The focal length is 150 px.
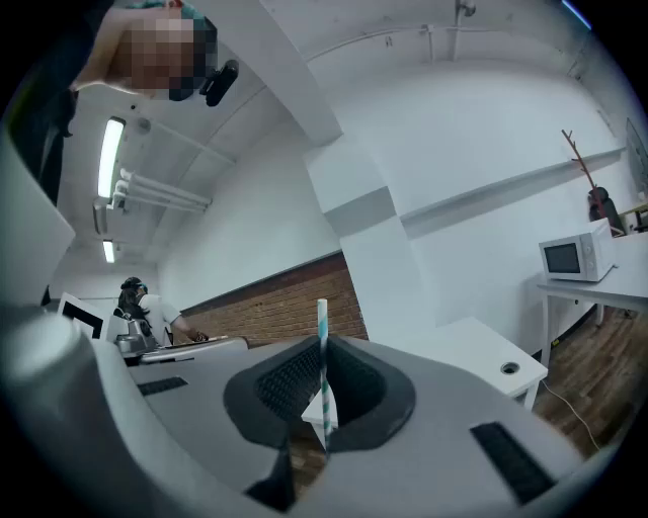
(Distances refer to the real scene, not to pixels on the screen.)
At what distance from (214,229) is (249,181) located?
2.680 feet

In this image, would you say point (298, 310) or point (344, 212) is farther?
point (298, 310)

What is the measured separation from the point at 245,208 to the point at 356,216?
1.260 m

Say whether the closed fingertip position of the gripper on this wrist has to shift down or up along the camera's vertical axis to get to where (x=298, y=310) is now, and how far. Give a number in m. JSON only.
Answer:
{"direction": "down", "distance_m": 0.416}

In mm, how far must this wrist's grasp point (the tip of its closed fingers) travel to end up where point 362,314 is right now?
895

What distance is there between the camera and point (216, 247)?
169.8 cm

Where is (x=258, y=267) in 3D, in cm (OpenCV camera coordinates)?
(-62.0, 9.0, 135.8)

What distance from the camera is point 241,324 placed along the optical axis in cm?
161.3

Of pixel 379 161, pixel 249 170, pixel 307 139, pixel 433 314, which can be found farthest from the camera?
pixel 249 170

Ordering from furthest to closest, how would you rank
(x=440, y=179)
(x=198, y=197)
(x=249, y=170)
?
(x=198, y=197) > (x=249, y=170) > (x=440, y=179)

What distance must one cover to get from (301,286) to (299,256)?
0.975ft

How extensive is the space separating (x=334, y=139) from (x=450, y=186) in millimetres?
840

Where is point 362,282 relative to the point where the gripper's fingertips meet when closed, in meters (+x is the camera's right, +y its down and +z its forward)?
(0.244, 0.101, 0.820)

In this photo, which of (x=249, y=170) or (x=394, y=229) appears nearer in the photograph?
(x=394, y=229)

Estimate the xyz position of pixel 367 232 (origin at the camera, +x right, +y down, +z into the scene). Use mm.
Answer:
(266, -164, 937)

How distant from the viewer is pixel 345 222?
3.041 feet

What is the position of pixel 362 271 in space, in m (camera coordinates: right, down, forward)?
(0.237, 0.085, 0.932)

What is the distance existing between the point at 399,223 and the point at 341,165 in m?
0.508

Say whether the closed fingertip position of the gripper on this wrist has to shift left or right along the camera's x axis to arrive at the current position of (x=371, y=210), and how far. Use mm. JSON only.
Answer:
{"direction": "right", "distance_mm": 281}

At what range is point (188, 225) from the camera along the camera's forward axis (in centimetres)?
218.7

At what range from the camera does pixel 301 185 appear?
1.241 m

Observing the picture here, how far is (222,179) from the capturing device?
182.1cm

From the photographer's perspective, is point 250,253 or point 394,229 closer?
point 394,229

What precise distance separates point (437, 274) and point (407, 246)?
0.345 m

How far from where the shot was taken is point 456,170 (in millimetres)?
751

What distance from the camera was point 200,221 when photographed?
77.39 inches

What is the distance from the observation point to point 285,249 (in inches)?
49.16
